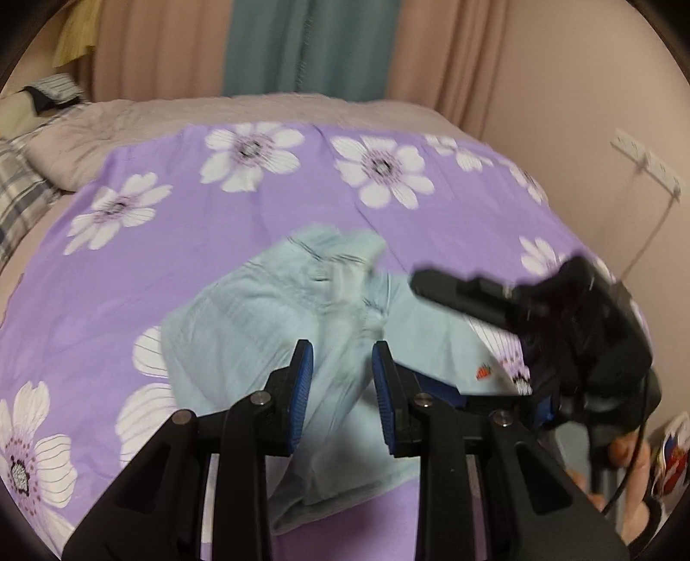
Operator: How far apart are the point at [205, 392] and the purple flowered bedspread seen at [130, 242] in real space, point to point? Round it.
Robot: About 11 inches, straight-line.
Operator: How far apart are the point at [297, 108] and the grey quilt seen at [216, 112] in real space, point to point? Round it.
Robot: About 12 inches, straight-line.
Operator: How far apart are the point at [151, 170] and the point at [532, 311] in real space, point to point? Round it.
Robot: About 26 inches, straight-line.
Operator: How far apart are the point at [459, 156] and the point at [178, 395] in real space, point to point? Round it.
Robot: About 29 inches, straight-line.
Operator: Check: the point at [532, 311] nearer than 1 inch to camera? (yes/no)
Robot: no
Operator: distance camera the point at [459, 156]
Round it.
Robot: It's roughly 24 inches from the lens.
Operator: Is it the grey quilt seen at [216, 112] or the purple flowered bedspread seen at [130, 242] that's farther from the camera?
Robot: The more distant is the grey quilt.
Operator: What distance separates the point at [239, 75] from the camera? Round it.
Robot: It's roughly 34 inches from the lens.
